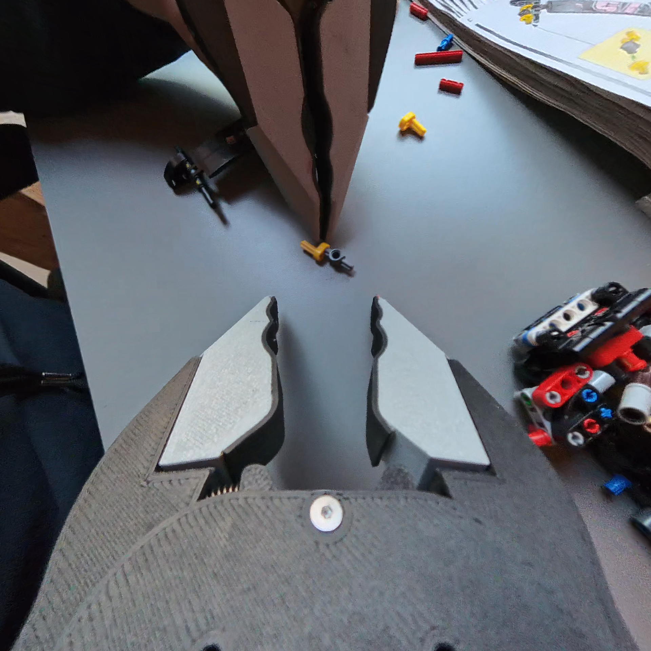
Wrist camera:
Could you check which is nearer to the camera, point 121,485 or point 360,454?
Point 121,485.
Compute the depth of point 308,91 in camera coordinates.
Roughly 0.134 meters.
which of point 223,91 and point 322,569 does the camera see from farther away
Point 223,91.
